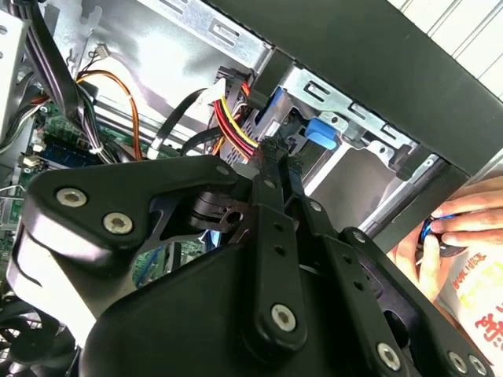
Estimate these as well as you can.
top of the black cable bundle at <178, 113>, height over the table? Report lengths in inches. Its top is 2.5 inches up.
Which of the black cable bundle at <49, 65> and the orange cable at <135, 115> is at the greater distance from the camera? My answer is the orange cable.
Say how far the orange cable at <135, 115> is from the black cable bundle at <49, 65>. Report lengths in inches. It's about 4.7 inches.
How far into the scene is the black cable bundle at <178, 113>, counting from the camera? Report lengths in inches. Its depth is about 10.0 inches.
